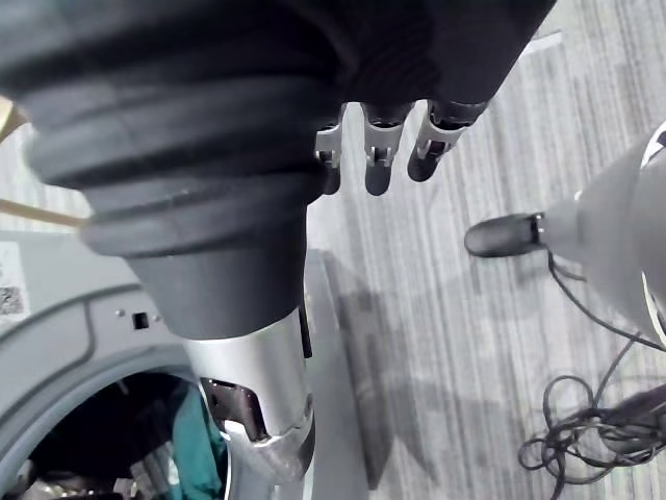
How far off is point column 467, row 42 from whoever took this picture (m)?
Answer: 0.072m
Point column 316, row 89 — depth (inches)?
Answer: 2.1in
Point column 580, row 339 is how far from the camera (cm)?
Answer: 51.0cm
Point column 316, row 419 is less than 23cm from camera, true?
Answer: no
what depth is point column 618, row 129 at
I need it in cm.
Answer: 51.3cm
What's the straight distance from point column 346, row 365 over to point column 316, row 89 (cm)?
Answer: 65.1cm
